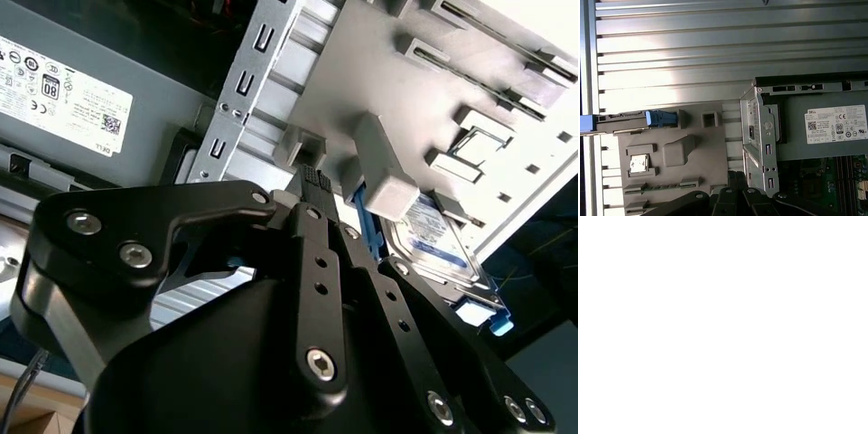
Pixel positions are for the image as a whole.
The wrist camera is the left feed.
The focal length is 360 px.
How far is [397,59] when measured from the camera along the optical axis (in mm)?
315

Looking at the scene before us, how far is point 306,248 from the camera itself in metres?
0.098

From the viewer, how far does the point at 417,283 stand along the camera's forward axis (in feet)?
0.379

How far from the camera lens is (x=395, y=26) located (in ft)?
0.985

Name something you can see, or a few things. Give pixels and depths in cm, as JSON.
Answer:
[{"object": "grey fixture tray", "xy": [379, 81], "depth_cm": 32.6}, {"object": "disk", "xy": [434, 242], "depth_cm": 30.0}]

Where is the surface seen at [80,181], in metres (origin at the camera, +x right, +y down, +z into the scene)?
(-0.124, -0.020, 0.213)

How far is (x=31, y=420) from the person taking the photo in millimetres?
938

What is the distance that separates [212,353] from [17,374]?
2.518 ft

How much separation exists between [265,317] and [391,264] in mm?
58

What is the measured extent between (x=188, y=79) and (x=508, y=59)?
282 millimetres

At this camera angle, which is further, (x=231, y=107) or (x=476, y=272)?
(x=476, y=272)

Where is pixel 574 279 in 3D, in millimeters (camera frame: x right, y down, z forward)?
(1207, 269, 1490)

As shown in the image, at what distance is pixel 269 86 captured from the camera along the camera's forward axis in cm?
34.0

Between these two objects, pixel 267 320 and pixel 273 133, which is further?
pixel 273 133

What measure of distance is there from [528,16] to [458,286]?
0.235 meters

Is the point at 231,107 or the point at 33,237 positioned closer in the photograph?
the point at 33,237

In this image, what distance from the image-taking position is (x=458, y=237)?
0.330 m

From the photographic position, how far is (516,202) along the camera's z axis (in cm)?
39.8
